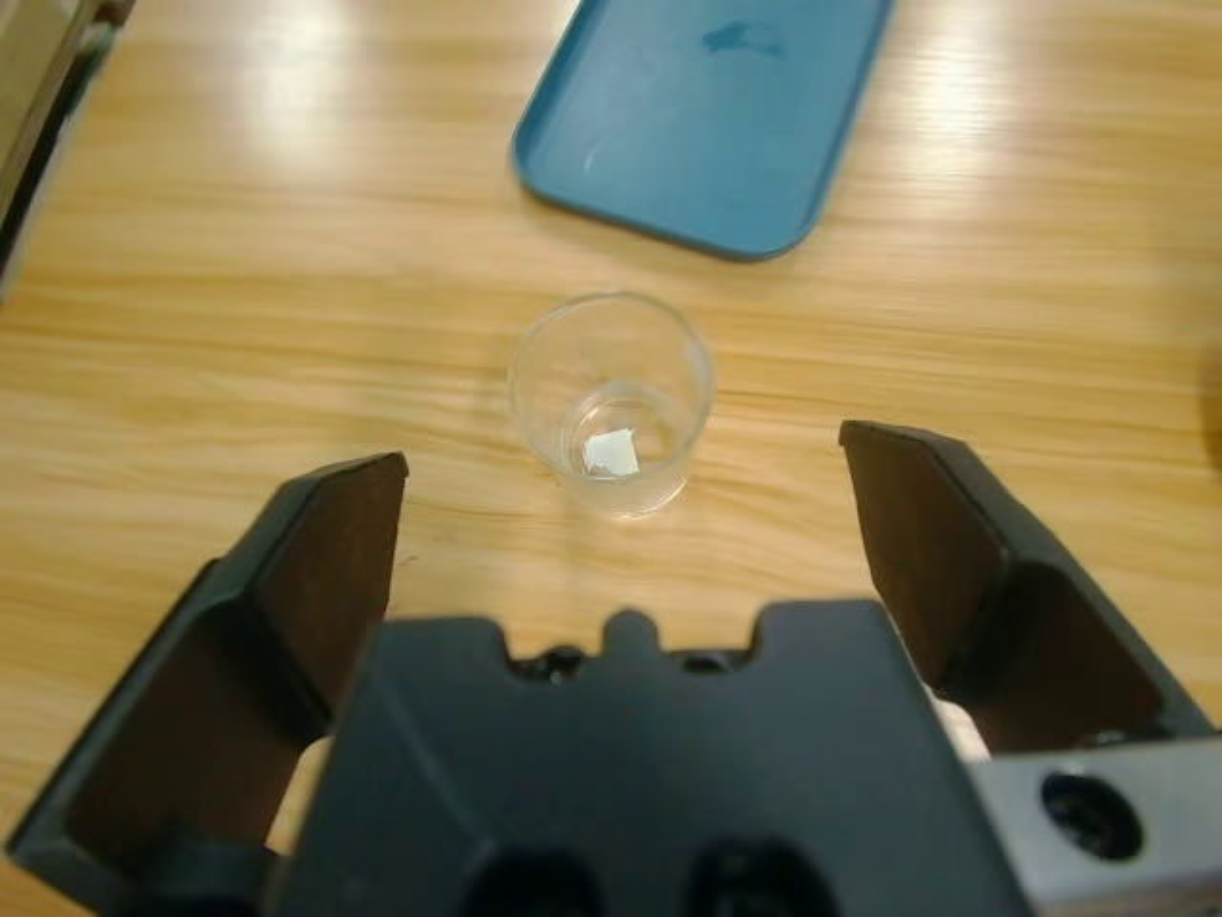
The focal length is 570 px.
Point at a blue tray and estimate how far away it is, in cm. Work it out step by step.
Location: (690, 123)
Opposite edges: (557, 50), (845, 140)
Span in the image = √((845 - 557)² + (140 - 50)²) = 302 px
True span ≈ 17.5 cm
Distance = focal length · true span / span in the image = 570 · 17.5 / 302 = 33.0 cm
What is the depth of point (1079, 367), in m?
0.271
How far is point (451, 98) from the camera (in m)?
0.337
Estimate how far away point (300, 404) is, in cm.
30.1
